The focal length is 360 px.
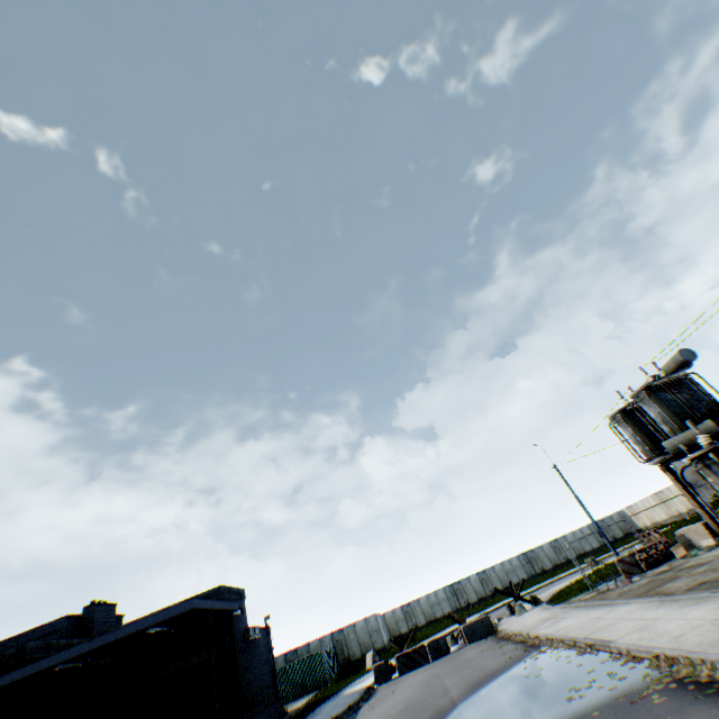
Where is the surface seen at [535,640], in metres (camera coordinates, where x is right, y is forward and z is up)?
(6.50, 13.29, -10.40)

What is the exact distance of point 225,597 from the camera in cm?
2162

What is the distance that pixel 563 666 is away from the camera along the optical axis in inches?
360

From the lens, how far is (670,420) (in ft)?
52.5

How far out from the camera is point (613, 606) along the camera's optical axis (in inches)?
484

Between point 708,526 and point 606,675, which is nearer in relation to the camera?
point 606,675

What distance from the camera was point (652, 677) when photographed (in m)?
6.44

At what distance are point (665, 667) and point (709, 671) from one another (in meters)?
1.10

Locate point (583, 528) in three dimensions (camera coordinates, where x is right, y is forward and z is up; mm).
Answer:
(31191, 50031, -23530)

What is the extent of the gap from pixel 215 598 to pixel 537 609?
719 inches

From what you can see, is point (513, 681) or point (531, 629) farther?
point (531, 629)

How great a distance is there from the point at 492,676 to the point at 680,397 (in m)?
14.0

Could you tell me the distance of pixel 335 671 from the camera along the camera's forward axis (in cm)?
3212

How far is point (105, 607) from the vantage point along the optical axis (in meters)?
22.9

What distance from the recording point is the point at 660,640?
24.0 feet

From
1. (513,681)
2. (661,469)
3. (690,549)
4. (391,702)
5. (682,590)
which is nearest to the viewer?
(513,681)

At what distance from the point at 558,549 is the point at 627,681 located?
169 ft

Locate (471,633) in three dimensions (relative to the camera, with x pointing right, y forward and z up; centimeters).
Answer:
(621, 1998, -1521)

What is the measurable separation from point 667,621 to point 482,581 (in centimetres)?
4683

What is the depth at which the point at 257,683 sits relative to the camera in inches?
863

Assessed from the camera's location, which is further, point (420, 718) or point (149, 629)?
point (149, 629)

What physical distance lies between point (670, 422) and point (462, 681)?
45.7 ft

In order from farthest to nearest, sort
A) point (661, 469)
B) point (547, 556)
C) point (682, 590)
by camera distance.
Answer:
1. point (547, 556)
2. point (661, 469)
3. point (682, 590)
